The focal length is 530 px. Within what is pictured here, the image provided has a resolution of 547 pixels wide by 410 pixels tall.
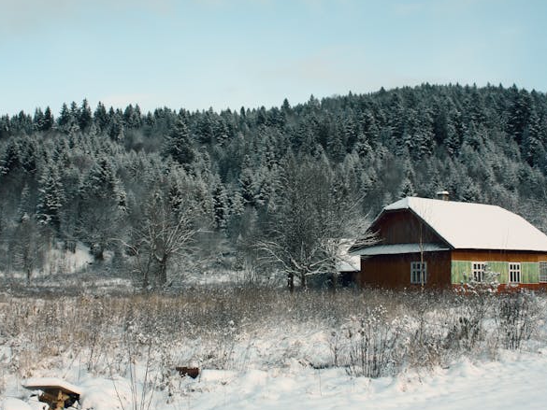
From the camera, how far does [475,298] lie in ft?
56.5

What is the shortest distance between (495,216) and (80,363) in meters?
30.6

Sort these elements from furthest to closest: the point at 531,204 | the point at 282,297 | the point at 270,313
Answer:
the point at 531,204, the point at 282,297, the point at 270,313

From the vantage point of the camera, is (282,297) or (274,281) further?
(274,281)

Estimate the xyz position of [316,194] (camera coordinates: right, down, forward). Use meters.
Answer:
(2.38, -0.57, 29.28)

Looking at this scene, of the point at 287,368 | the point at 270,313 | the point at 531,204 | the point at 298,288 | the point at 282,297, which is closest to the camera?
the point at 287,368

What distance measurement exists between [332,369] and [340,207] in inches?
836

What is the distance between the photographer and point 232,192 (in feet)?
255

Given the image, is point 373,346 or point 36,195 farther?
point 36,195

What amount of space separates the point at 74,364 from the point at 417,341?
6.50m

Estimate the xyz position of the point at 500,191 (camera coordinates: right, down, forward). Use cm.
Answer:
(2880, -165, 6735)

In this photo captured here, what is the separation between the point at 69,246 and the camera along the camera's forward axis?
64.3 m

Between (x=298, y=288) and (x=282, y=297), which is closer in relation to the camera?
(x=282, y=297)

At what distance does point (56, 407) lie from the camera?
716 centimetres

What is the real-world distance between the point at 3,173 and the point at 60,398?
81.5 meters

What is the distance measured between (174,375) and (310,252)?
20570 mm

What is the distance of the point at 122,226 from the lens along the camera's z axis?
6490 centimetres

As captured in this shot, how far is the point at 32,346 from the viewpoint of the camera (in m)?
10.7

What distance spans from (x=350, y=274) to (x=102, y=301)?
2585cm

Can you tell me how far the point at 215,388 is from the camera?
27.5 ft

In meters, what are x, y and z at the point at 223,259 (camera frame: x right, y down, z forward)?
(-5.93, 6.50, 63.16)

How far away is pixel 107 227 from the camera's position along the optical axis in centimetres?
6376

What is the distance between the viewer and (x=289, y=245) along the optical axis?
29065 mm
